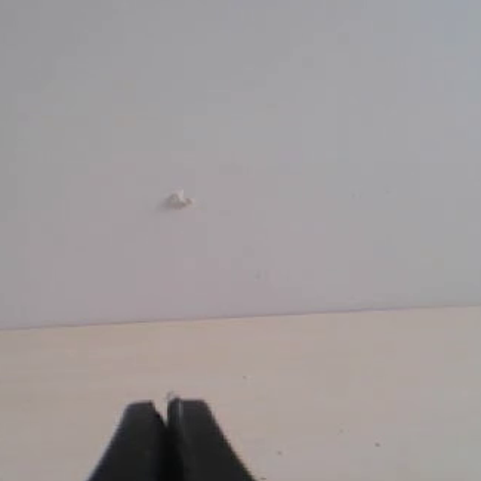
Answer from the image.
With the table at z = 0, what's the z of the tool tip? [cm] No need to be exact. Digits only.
23

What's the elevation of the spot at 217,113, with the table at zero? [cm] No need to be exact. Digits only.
21

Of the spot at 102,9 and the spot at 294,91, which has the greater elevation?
spot at 102,9

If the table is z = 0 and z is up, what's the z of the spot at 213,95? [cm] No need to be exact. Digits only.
22

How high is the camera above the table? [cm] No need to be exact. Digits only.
30

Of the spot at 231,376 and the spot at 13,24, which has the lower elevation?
spot at 231,376

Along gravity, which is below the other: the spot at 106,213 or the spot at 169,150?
spot at 106,213

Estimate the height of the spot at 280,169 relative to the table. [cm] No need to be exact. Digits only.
15

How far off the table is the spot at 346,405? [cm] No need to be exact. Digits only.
0

